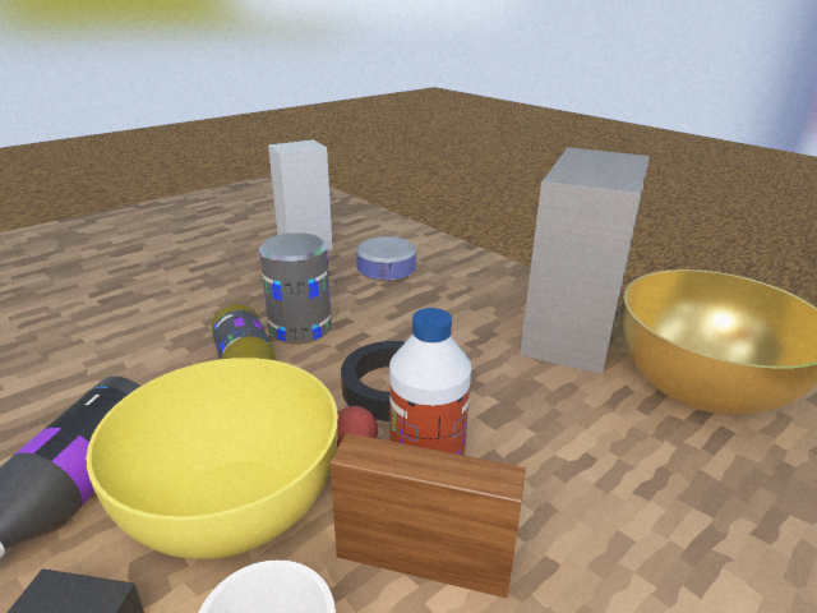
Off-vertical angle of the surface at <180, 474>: 50°
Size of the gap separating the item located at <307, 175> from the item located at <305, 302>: 169 mm
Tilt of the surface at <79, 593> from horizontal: 0°
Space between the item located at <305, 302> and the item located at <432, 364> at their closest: 191 mm
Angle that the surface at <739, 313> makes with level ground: 70°
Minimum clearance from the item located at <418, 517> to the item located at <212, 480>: 9 mm
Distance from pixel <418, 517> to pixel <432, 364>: 111 mm
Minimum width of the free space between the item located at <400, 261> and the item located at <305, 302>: 114 mm
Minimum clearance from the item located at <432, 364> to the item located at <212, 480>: 47 mm
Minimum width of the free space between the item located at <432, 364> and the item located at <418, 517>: 53 mm
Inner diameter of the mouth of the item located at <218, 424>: 166 mm
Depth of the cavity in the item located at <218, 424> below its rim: 78 mm
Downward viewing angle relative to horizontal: 29°
